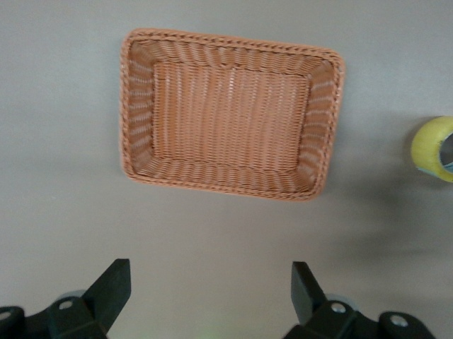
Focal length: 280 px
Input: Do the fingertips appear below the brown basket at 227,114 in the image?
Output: yes
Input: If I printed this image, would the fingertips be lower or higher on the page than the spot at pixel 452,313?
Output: higher
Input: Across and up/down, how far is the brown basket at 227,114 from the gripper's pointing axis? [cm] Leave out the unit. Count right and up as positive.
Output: [0.8, 13.7]
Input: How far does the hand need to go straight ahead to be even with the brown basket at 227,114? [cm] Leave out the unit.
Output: 34.4
